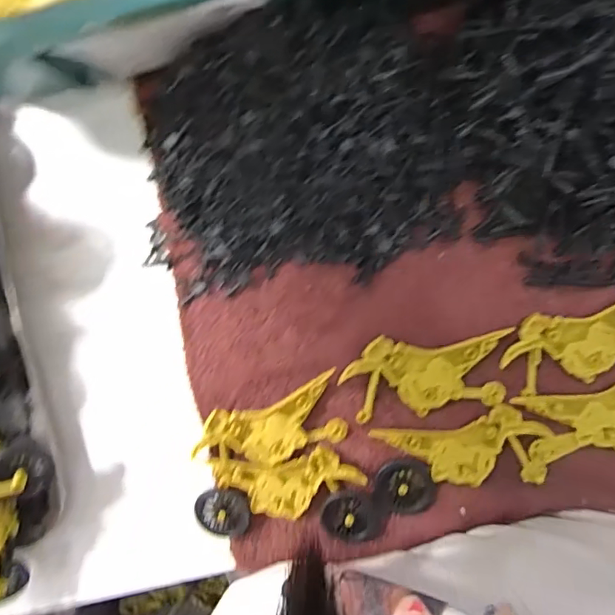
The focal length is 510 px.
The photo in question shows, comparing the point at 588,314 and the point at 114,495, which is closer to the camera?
the point at 588,314

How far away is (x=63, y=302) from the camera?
0.345 m

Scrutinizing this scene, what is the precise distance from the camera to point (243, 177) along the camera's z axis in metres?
0.298

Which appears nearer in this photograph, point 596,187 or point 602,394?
point 596,187

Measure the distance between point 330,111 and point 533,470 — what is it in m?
0.254

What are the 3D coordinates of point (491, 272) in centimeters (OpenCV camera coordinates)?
(11.6, -2.2, 32.3)

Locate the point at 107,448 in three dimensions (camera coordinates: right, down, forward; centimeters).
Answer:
(-14.5, 10.2, 37.2)

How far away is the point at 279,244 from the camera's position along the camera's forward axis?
0.319 m

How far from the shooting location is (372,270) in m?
0.320

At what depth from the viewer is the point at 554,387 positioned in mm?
326

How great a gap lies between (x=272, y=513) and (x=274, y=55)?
10.96 inches

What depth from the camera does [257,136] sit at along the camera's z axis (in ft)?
0.933

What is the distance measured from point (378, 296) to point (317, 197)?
74 millimetres

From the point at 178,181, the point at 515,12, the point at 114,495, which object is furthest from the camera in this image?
the point at 114,495

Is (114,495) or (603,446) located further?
(114,495)

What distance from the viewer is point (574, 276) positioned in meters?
0.314

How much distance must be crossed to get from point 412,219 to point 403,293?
0.154ft

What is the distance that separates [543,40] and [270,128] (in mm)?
150

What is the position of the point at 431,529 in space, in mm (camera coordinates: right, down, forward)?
(81, 146, 337)

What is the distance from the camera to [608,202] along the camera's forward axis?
0.281 m

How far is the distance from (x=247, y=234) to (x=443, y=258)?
123 millimetres

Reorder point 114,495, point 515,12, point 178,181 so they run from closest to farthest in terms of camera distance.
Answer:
point 515,12 < point 178,181 < point 114,495

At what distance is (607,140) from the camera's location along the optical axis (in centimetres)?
27.9
